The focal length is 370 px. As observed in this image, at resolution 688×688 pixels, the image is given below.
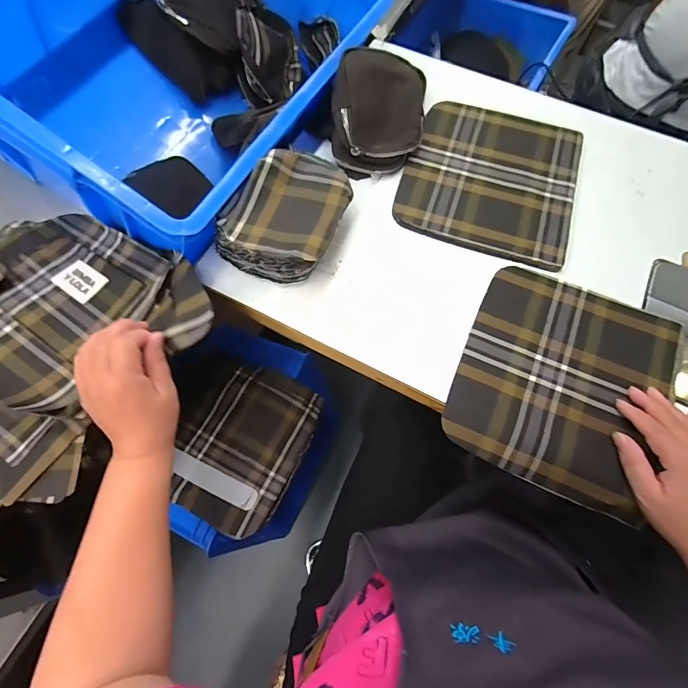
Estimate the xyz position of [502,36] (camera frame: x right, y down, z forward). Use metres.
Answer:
(0.378, -0.735, 0.889)

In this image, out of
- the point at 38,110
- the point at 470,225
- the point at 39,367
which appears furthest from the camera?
the point at 38,110

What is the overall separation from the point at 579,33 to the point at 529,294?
4.421ft

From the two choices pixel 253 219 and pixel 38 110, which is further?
pixel 38 110

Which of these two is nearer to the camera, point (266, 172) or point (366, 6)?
point (266, 172)

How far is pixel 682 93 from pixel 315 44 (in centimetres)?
71.8

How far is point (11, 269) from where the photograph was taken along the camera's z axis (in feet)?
1.495

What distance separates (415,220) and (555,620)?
42.3 centimetres

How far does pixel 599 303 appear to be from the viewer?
0.450m

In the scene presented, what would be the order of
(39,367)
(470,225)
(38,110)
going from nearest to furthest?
(39,367), (470,225), (38,110)

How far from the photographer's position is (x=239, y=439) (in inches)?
22.99

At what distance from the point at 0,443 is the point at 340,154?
527 mm

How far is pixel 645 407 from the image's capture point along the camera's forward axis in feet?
1.273

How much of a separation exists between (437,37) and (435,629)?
1184 mm

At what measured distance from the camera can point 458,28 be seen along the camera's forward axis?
94.0 cm

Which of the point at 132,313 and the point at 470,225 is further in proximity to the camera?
the point at 470,225

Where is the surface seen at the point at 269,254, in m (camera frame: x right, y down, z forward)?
(-0.083, -0.101, 0.416)

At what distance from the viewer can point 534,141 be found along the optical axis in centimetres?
52.6

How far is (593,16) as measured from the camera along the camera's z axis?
1.154 metres

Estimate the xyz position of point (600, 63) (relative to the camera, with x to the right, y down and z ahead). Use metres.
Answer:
(0.593, -0.650, 0.861)

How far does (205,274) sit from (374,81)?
1.072 feet

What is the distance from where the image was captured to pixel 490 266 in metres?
0.464

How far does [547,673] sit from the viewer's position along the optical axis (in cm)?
20.9
